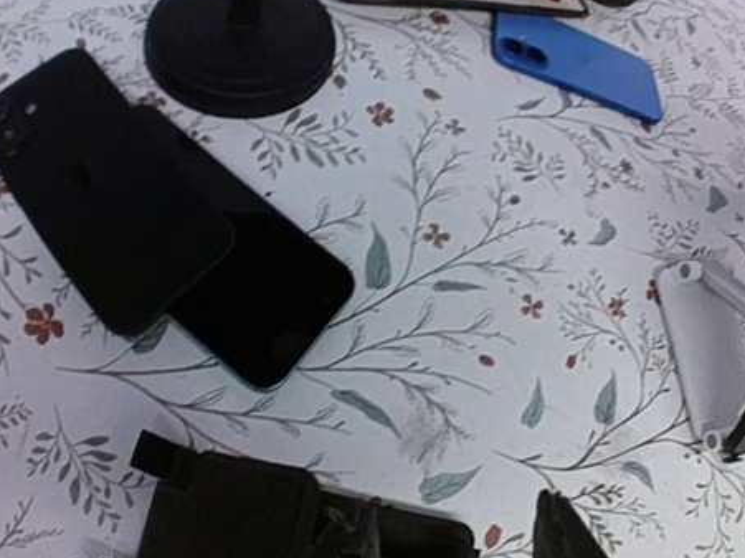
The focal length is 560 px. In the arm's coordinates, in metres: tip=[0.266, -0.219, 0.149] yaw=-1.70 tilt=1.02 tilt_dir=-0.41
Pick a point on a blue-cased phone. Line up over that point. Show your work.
Blue-cased phone: at (539, 47)
Going straight down, the gripper lands at: (315, 520)
Error right in the image ≈ 0.121 m
Error up in the image ≈ 0.311 m
Image right, in the arm's axes = (cos(yaw), sin(yaw)) = (cos(-1.70), sin(-1.70)) = (-0.129, -0.992)
Image up, in the arm's axes = (-sin(yaw), cos(yaw)) = (0.992, -0.129)
Move = error right × image right + error up × image up = 0.121 × (-0.129, -0.992) + 0.311 × (0.992, -0.129) = (0.293, -0.160) m
New position = tip + move = (0.266, -0.219) + (0.293, -0.160) = (0.559, -0.379) m
Distance to move = √(0.293² + (-0.160)²) = 0.334 m
Lined up already (within 0.02 m)? 0.334 ≥ 0.02, so no
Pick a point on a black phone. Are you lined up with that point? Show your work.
Black phone: at (124, 223)
Going straight down, the gripper lands at: (315, 520)
Error right in the image ≈ -0.099 m
Error up in the image ≈ 0.109 m
Image right, in the arm's axes = (cos(yaw), sin(yaw)) = (cos(-1.70), sin(-1.70)) = (-0.129, -0.992)
Image up, in the arm's axes = (-sin(yaw), cos(yaw)) = (0.992, -0.129)
Move = error right × image right + error up × image up = -0.099 × (-0.129, -0.992) + 0.109 × (0.992, -0.129) = (0.121, 0.084) m
New position = tip + move = (0.266, -0.219) + (0.121, 0.084) = (0.387, -0.135) m
Distance to move = √(0.121² + 0.084²) = 0.147 m
Lined up (within 0.02 m)? 0.147 ≥ 0.02, so no
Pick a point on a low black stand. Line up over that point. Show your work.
Low black stand: at (238, 38)
Going straight down, the gripper lands at: (315, 520)
Error right in the image ≈ -0.075 m
Error up in the image ≈ 0.229 m
Image right, in the arm's axes = (cos(yaw), sin(yaw)) = (cos(-1.70), sin(-1.70)) = (-0.129, -0.992)
Image up, in the arm's axes = (-sin(yaw), cos(yaw)) = (0.992, -0.129)
Move = error right × image right + error up × image up = -0.075 × (-0.129, -0.992) + 0.229 × (0.992, -0.129) = (0.237, 0.045) m
New position = tip + move = (0.266, -0.219) + (0.237, 0.045) = (0.503, -0.174) m
Distance to move = √(0.237² + 0.045²) = 0.241 m
Lined up already (within 0.02 m)? 0.241 ≥ 0.02, so no
